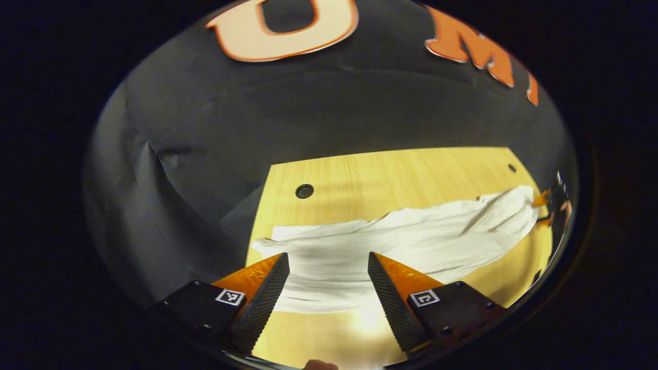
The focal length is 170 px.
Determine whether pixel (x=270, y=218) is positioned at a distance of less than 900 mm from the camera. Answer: Yes
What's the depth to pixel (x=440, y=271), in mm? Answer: About 258 mm from the camera.
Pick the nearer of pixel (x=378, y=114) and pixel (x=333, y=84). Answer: Closer: pixel (x=333, y=84)
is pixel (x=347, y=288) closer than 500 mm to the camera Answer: Yes
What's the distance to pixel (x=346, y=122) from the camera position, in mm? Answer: 430 mm.
